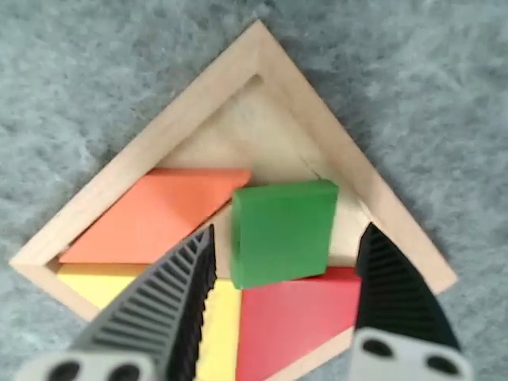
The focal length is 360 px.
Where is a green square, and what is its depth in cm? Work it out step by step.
Location: (282, 222)
Endpoints: (232, 234), (330, 234)
Size in pixels = 330 - 232 = 98 px
Real size ≈ 3.4 cm
Distance = focal length · real size / size in pixels = 360 · 3.4 / 98 = 12.5 cm
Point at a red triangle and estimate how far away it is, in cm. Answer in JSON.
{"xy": [291, 317], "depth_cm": 14.4}
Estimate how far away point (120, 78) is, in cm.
11.4
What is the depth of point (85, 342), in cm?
7.9
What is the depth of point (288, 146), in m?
0.123
